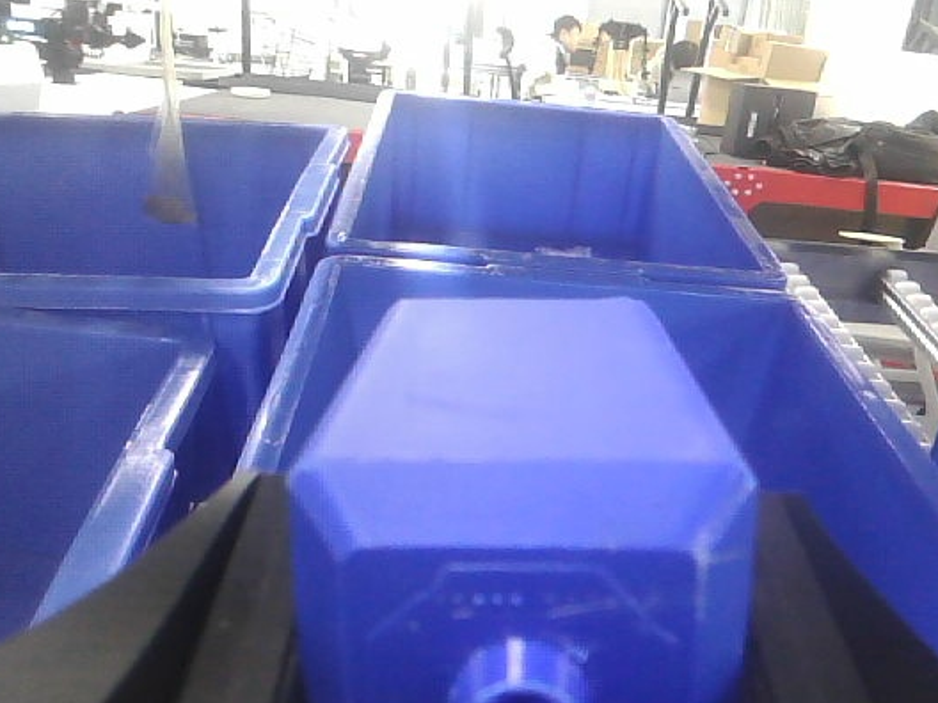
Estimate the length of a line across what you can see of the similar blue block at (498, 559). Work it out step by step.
True size: about 4.0 cm
Edge pixels: (295, 559), (752, 559)
Size in pixels = 752 - 295 = 457 px
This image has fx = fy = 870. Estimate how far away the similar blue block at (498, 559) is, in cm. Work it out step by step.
Depth = focal length * true size / size in pixels = 870 * 4.0 / 457 = 7.6 cm
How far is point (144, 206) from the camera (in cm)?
78.9
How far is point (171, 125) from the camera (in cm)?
72.8
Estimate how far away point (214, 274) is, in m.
0.811
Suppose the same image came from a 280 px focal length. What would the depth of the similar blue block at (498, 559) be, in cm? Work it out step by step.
Depth = focal length * true size / size in pixels = 280 * 4.0 / 457 = 2.5 cm
